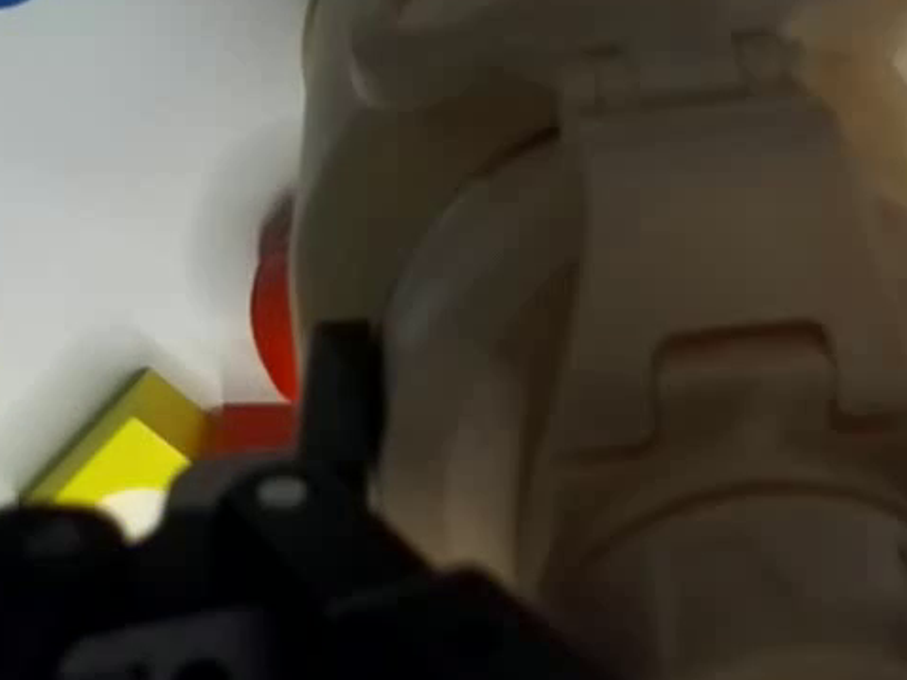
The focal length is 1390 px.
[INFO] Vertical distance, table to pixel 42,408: 0.0 centimetres
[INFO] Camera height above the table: 36.8 centimetres
